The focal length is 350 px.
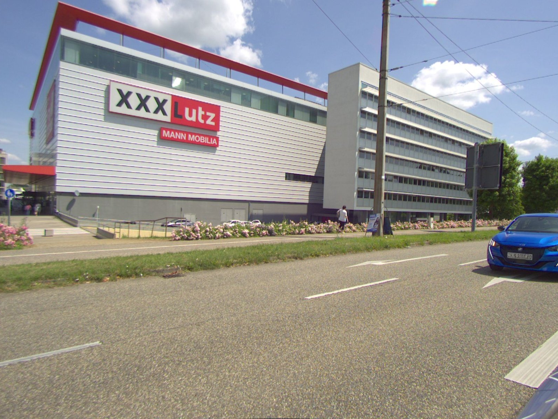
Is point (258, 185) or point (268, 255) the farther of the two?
point (258, 185)

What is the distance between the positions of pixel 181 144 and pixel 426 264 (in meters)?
53.7

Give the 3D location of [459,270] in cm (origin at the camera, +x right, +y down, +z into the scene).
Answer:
(446, 145, 855)

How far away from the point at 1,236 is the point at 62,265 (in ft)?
15.7

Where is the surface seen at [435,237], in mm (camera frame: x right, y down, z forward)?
(7352, 1250, 16208)

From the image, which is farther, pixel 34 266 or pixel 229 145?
pixel 229 145

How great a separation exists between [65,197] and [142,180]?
35.1 ft

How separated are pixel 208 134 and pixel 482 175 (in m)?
47.1

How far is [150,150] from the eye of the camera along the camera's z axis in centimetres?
5463

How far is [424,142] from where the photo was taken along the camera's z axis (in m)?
70.7

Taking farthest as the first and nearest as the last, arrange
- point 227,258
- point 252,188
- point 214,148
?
point 252,188 > point 214,148 > point 227,258

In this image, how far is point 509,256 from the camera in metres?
8.03

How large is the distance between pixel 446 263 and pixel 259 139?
60015 mm

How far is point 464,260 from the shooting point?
10.4m

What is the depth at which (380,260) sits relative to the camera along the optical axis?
33.0 ft

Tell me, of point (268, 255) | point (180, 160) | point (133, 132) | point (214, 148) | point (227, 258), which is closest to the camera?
point (227, 258)

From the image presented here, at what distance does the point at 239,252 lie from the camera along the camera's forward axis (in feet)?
31.9

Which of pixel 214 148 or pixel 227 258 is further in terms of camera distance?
pixel 214 148

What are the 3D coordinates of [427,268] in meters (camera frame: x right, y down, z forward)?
(3.82, 1.45, 8.88)

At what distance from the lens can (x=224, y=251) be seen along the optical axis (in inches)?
392

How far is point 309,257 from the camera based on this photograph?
1056 centimetres

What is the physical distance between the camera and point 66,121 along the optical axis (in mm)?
47488

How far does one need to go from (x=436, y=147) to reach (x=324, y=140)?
81.3 ft
